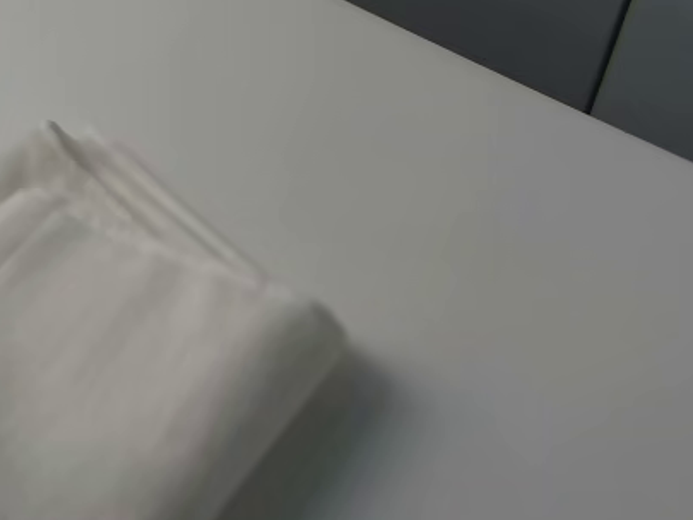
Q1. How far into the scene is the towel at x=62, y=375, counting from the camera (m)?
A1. 0.405

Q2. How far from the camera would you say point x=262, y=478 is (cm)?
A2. 43.0

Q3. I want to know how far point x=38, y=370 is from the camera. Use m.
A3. 0.407

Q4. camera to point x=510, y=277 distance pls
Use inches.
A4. 18.8

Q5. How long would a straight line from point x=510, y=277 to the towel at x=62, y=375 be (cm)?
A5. 20.3

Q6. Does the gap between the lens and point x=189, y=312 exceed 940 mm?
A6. no

